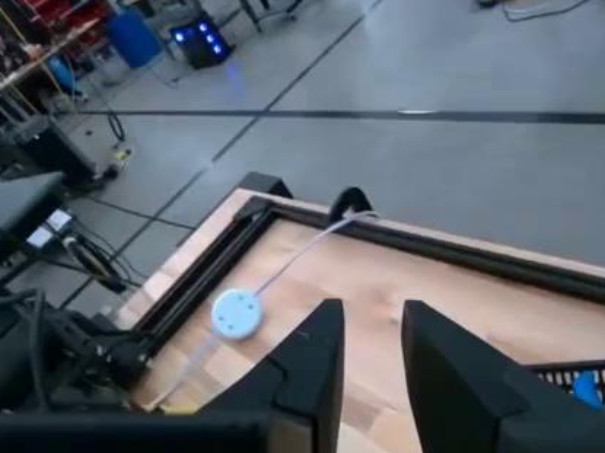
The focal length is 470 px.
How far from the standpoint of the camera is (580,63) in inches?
86.03

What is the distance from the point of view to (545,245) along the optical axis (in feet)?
5.14

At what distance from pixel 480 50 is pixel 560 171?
48.71 inches

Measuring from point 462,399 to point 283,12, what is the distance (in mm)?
5440

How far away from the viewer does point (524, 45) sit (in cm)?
252.3

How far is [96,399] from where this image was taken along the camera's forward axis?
0.37 metres

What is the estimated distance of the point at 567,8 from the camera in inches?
102.07

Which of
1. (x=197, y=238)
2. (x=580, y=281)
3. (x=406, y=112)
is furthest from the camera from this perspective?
(x=406, y=112)

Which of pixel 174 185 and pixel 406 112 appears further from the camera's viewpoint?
pixel 174 185

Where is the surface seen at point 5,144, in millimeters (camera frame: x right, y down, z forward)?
(-2151, -590, 3536)

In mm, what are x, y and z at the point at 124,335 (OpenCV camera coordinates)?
(-270, 167, 729)

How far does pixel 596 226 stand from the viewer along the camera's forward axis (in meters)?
1.52

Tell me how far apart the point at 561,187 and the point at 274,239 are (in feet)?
4.53

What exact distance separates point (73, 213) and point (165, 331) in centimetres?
353.2

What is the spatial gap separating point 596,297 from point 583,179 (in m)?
1.47

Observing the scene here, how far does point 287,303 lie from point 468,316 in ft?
0.84

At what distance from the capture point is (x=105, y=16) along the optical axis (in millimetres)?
5345

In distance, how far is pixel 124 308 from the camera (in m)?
0.85

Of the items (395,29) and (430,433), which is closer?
(430,433)

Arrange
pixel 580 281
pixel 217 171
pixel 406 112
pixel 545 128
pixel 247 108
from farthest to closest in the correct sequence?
pixel 247 108 → pixel 217 171 → pixel 406 112 → pixel 545 128 → pixel 580 281

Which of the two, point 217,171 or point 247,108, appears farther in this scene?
point 247,108

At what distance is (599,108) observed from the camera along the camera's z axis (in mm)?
1912

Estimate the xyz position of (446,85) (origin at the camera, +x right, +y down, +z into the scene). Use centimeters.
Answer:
(80.7, -78.8, 261.2)
